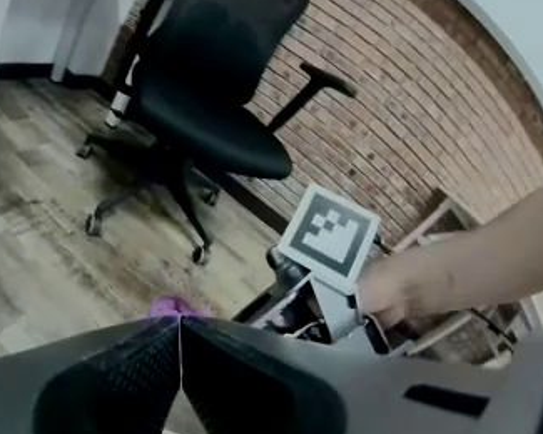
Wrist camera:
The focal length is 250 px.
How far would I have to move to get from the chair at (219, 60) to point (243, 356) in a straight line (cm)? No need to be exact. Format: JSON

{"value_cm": 96}

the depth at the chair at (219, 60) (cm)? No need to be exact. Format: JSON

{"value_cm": 81}

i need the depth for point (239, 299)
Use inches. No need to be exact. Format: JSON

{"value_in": 35}

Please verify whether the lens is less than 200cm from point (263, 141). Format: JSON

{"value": true}

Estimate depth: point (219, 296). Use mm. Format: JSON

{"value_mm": 825}

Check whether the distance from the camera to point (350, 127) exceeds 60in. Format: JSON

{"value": false}

